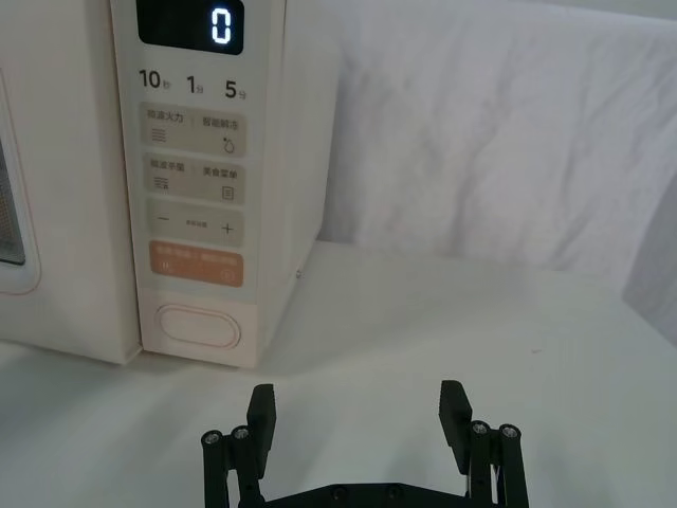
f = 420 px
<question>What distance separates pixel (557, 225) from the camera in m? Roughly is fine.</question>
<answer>0.59 m</answer>
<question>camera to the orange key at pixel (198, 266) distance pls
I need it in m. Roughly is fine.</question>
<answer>0.25 m</answer>
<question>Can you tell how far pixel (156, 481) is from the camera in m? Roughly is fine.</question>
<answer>0.22 m</answer>
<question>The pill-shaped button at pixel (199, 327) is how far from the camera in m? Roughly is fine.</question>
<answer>0.27 m</answer>
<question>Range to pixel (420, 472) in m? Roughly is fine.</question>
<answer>0.24 m</answer>
